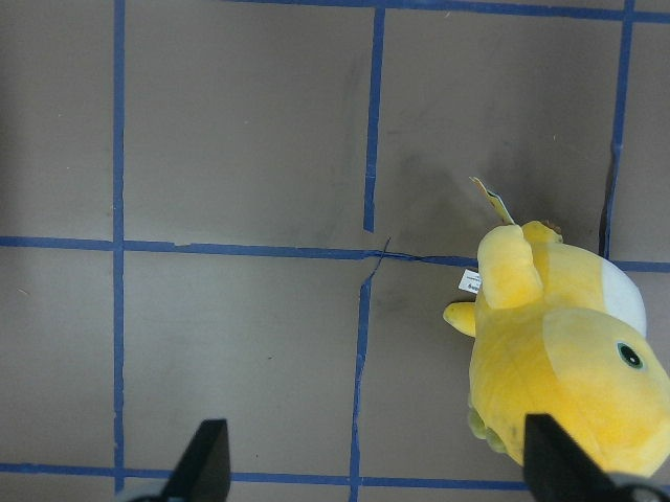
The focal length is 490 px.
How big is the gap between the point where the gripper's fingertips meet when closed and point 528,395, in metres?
0.161

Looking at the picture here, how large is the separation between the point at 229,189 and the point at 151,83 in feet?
0.402

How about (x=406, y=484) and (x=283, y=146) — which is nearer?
(x=283, y=146)

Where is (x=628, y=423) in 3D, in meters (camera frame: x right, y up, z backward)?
(0.158, -0.092, -0.261)

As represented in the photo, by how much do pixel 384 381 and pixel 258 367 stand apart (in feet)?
0.416

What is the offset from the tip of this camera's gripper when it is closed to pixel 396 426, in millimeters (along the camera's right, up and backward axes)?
(48, -118, -330)

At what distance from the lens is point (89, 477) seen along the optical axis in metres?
0.493

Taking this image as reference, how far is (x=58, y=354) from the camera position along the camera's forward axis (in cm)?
48.0

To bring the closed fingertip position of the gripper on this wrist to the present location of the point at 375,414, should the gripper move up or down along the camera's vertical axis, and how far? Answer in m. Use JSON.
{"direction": "down", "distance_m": 0.105}

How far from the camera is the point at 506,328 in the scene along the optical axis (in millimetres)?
323

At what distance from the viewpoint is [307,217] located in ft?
1.539

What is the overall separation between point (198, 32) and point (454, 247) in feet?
1.036

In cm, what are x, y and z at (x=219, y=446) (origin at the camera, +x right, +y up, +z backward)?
(-3.3, -5.4, -13.5)

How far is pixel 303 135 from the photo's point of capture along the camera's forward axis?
0.462 meters

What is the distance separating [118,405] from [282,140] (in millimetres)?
310

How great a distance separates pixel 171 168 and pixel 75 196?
9.6 cm

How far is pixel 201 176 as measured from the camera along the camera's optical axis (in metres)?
0.464

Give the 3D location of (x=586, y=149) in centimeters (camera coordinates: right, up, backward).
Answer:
(24.0, 10.0, -46.5)

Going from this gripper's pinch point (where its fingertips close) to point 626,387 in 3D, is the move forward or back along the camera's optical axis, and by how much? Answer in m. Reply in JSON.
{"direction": "forward", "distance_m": 0.106}

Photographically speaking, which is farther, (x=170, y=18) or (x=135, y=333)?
(x=135, y=333)

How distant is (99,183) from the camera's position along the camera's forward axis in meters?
0.464

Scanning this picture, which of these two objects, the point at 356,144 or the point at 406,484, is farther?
the point at 406,484

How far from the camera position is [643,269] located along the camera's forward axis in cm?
47.6

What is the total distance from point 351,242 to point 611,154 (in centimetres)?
26.4

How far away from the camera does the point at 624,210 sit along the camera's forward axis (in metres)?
0.471
